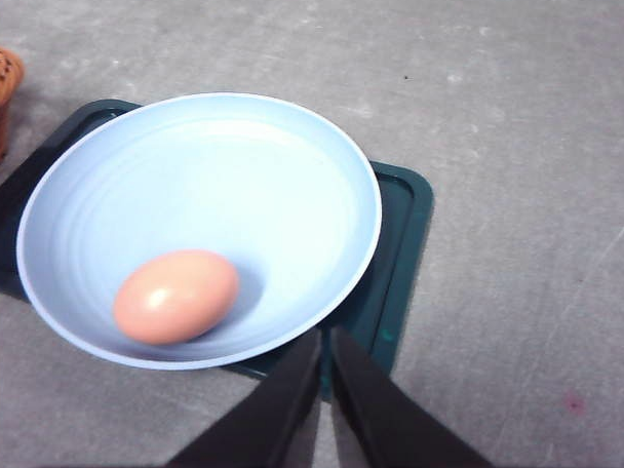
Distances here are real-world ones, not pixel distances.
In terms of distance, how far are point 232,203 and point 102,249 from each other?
0.261 ft

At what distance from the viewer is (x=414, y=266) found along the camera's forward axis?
26.8cm

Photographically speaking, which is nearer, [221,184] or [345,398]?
[345,398]

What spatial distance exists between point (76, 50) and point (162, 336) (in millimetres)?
315

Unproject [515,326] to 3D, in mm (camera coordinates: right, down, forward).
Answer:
(111, 51, 251)

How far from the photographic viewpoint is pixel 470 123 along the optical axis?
1.146 feet

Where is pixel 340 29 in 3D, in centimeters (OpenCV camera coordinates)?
(2.6, -18.9, 42.7)

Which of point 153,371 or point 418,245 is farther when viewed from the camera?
point 418,245

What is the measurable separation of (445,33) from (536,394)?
0.327m

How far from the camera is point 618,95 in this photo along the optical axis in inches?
14.51

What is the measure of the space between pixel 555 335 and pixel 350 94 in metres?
0.229

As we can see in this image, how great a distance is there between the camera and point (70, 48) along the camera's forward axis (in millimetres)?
408

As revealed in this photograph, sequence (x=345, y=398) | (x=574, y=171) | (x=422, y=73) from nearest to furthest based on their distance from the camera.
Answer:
(x=345, y=398) < (x=574, y=171) < (x=422, y=73)

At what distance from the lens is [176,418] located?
0.224 metres

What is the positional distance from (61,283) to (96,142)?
0.097m

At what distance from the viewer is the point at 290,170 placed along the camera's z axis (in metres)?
0.308

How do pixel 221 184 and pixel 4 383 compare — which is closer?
pixel 4 383

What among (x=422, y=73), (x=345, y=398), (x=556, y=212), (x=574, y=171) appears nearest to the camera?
(x=345, y=398)

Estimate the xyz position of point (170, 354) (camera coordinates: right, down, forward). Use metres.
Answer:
(-0.067, 0.058, 0.225)

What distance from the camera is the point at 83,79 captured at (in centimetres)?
38.2

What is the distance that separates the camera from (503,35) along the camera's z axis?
0.421m

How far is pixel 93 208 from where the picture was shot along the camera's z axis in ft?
0.938

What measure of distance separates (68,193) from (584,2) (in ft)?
1.639
